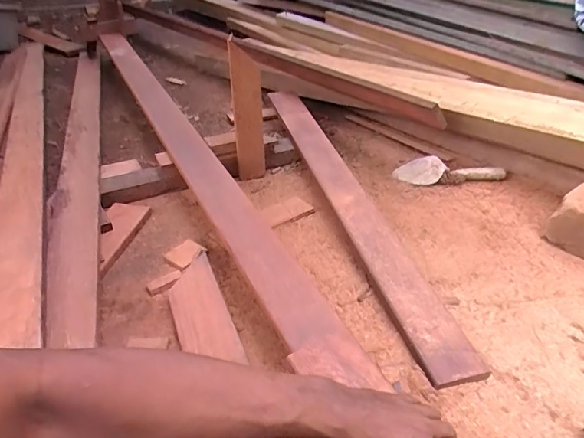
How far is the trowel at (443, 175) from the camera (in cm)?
112.5
